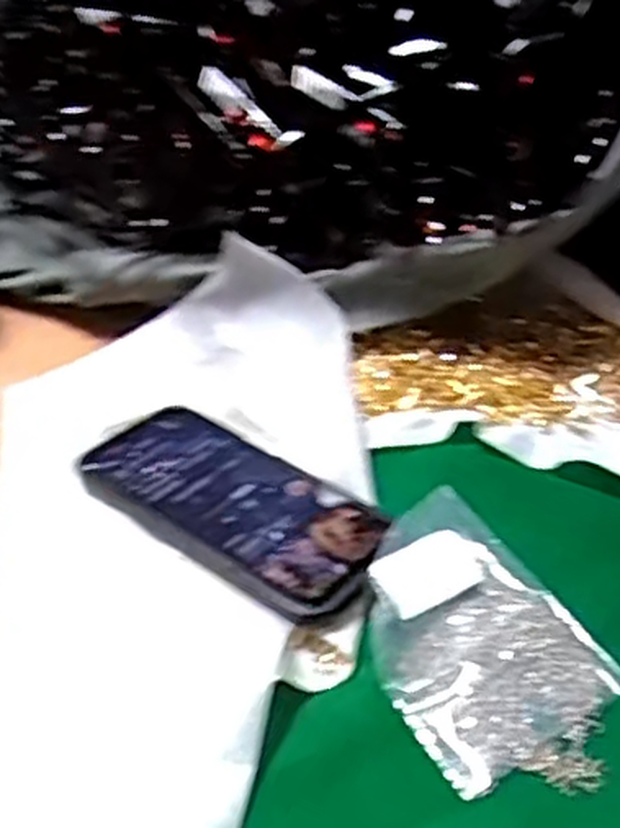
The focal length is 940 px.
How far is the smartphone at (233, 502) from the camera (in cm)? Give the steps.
Edge pixels: (92, 449), (364, 592)
True size across the line of sight ~ 15.5 cm
Size in pixels = sqrt((364 - 92)**2 + (592 - 449)**2) = 307 px
Depth = focal length * true size / size in pixels = 940 * 15.5 / 307 = 47.5 cm
